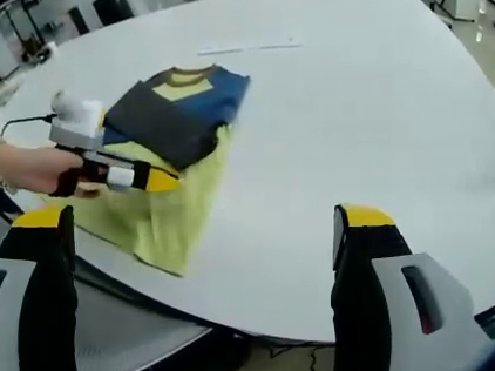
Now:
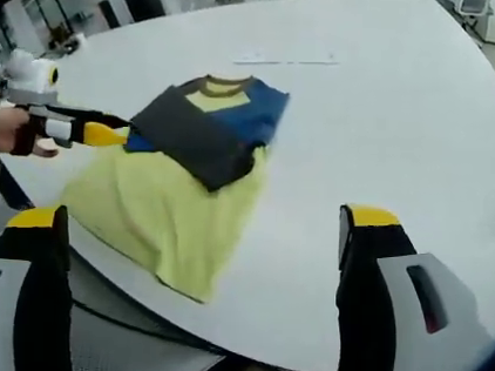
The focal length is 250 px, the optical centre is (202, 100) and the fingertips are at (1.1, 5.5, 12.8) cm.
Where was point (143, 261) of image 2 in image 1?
[121, 242]
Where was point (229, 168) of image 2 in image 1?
[195, 148]
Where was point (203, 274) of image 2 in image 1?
[178, 249]
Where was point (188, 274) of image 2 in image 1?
[164, 250]
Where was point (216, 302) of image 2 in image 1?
[192, 274]
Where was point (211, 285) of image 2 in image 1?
[186, 259]
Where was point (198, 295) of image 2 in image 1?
[175, 269]
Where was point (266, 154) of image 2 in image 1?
[229, 133]
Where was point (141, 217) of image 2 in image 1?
[118, 203]
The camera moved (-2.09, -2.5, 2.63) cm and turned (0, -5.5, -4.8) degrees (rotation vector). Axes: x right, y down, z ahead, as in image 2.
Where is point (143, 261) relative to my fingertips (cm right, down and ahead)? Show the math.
Same point in image 1: (121, 242)
Lens distortion: too large to triangulate
Depth ≈ 28.2 cm
Right of the camera ≈ -8.1 cm
Down from the camera ≈ 22.0 cm
Offset = (right, down, depth) - fingertips = (-8.1, 22.0, 28.2) - (1.1, 5.5, 12.8) = (-9.2, 16.5, 15.4) cm
Would the fingertips close on that exact spot? no
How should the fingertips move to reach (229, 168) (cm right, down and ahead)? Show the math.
Same point in image 1: (195, 148)
Lens distortion: small
Without the rotation = (195, 148) rotated by (0, 5.5, 4.8) degrees = (215, 148)
Parallax in y = 148 - 168 = -20 px
Pixels from centre = 148 - 100 = 48 px
Depth = (focal length × move down - pixels from centre × move ahead) / parallax = (250 × (-2.5) - 48 × 2.63) / (-20) = (-625 - 126.24) / (-20) = -751.24 / (-20) = 37.6 cm
Right of the camera ≈ 4.1 cm
Down from the camera ≈ 10.6 cm
Offset = (right, down, depth) - fingertips = (4.1, 10.6, 37.6) - (1.1, 5.5, 12.8) = (3.0, 5.1, 24.8) cm
Would the fingertips close on that exact spot? no
